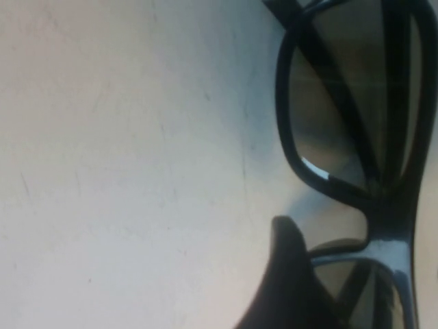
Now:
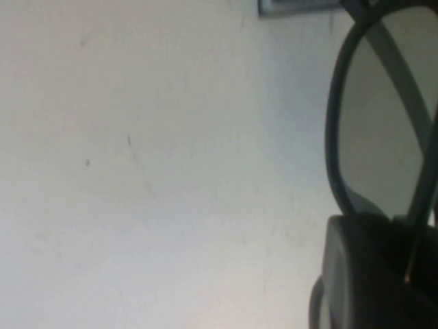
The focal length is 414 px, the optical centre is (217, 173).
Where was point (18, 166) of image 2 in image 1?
out of view
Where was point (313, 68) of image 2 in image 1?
out of view
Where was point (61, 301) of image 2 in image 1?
out of view
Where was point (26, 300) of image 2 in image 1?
out of view
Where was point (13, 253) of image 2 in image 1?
out of view
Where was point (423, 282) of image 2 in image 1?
on the gripper
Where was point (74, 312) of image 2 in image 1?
out of view
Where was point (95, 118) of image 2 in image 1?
out of view
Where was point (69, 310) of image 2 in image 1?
out of view
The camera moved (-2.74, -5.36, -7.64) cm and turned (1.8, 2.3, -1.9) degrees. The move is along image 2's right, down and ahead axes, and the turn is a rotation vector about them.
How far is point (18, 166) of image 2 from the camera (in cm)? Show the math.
In image 1: out of view, so can't triangulate
Depth: about 23.5 cm
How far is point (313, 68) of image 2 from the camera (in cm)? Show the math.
In image 1: out of view, so can't triangulate
Depth: about 21.9 cm
